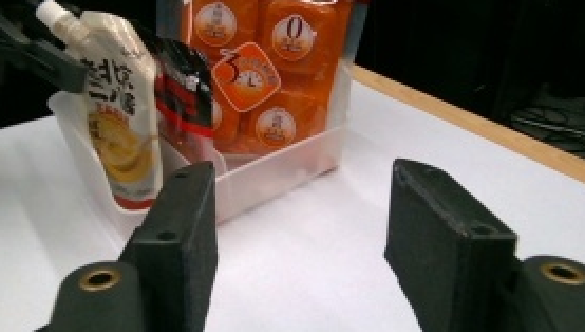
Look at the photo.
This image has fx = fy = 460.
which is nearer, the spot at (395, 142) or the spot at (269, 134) spot at (269, 134)
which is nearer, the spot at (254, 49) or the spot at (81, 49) spot at (81, 49)
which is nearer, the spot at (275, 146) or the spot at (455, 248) spot at (455, 248)
